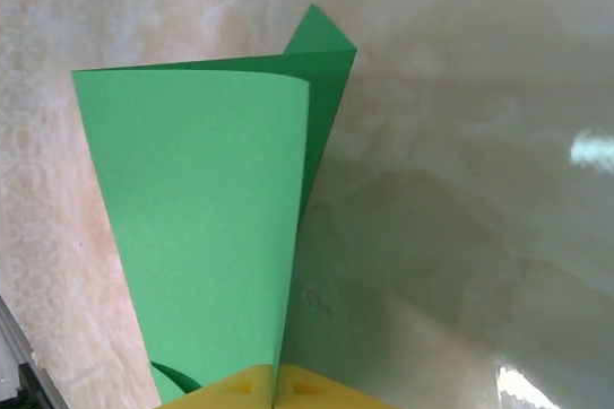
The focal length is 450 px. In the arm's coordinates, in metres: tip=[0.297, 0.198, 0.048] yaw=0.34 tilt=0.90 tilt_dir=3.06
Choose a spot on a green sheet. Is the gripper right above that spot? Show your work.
Green sheet: at (206, 149)
Where the gripper would land: (382, 340)
Gap right in the picture ≈ -0.024 m
Gap up in the picture ≈ 0.050 m
Picture right, in the arm's axes = (cos(yaw), sin(yaw)) = (cos(0.34), sin(0.34)) = (0.943, 0.333)
Picture up, in the arm's axes = (-sin(yaw), cos(yaw)) = (-0.333, 0.943)
Move = gap right * picture right + gap up * picture up = -0.024 * (0.943, 0.333) + 0.050 * (-0.333, 0.943) = (-0.039, 0.039) m
Target = tip + move = (0.297, 0.198) + (-0.039, 0.039) = (0.258, 0.237) m
Length of the move = sqrt((-0.039)^2 + 0.039^2) = 0.055 m
Lined up (within 0.02 m)? 0.055 >= 0.02, so no
